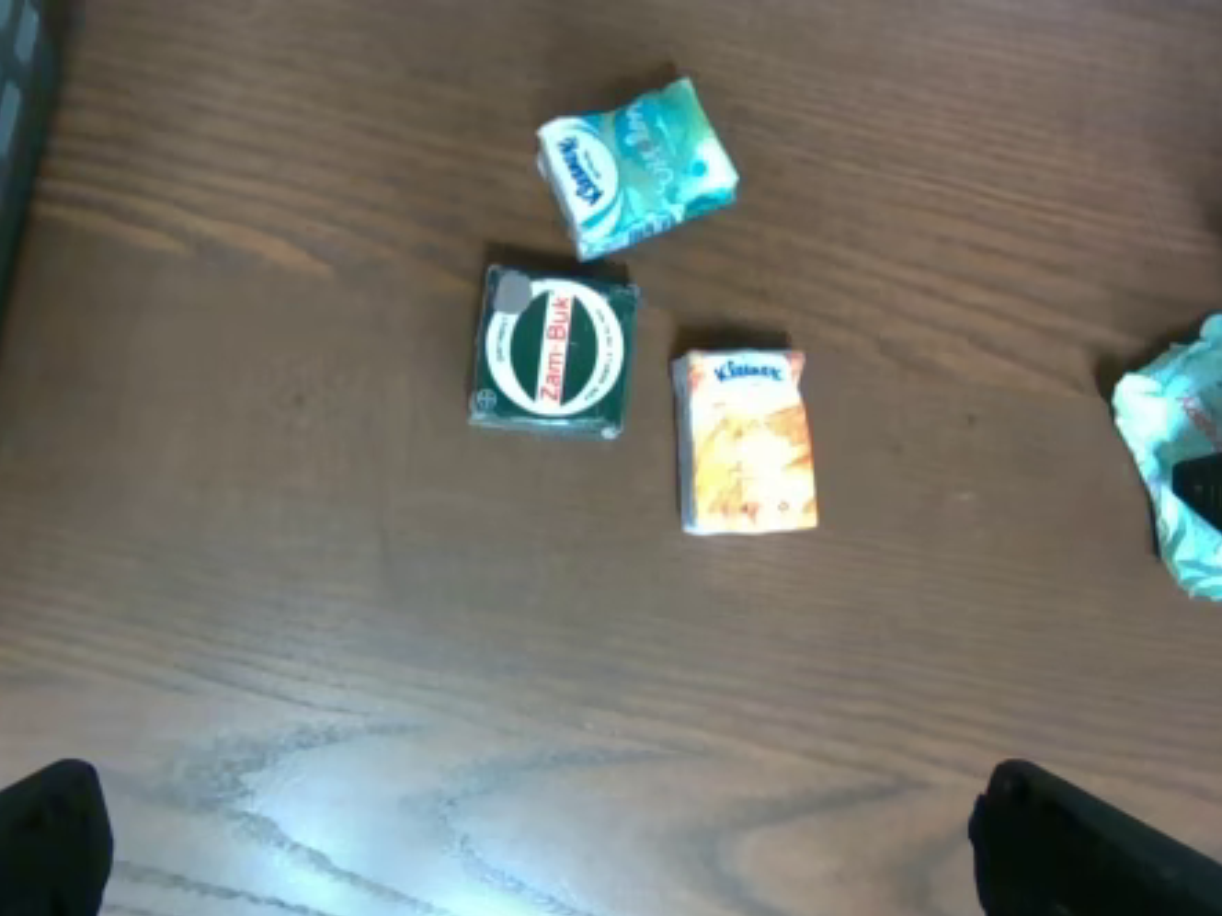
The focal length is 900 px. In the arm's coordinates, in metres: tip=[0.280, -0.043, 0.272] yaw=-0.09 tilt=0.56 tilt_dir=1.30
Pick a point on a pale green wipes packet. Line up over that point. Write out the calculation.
Pale green wipes packet: pixel (1198, 401)
Where the gripper would land: (454, 642)
Offset right in the image ≈ 0.325 m
Offset up in the image ≈ 0.109 m
Image right, in the arm's axes = (cos(yaw), sin(yaw)) = (cos(-0.09), sin(-0.09)) = (0.996, -0.090)
Image up, in the arm's axes = (-sin(yaw), cos(yaw)) = (0.090, 0.996)
Move = offset right × image right + offset up × image up = 0.325 × (0.996, -0.090) + 0.109 × (0.090, 0.996) = (0.334, 0.079) m
New position = tip + move = (0.280, -0.043) + (0.334, 0.079) = (0.614, 0.036) m
Distance to move = √(0.334² + 0.079²) = 0.343 m
Lined up before the move (within 0.02 m)? 0.343 ≥ 0.02, so no
